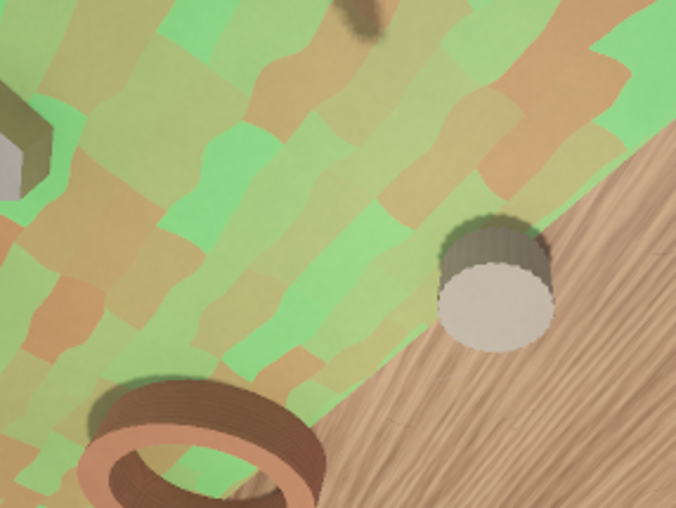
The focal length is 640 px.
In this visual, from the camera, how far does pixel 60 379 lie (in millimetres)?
305

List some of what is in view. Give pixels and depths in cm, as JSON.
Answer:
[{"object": "cap", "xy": [495, 289], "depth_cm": 20.4}]

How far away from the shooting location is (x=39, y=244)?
26.1 cm

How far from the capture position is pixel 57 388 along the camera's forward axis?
309 millimetres

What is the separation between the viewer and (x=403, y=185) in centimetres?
21.4

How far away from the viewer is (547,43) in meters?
0.177

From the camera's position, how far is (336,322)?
0.255m
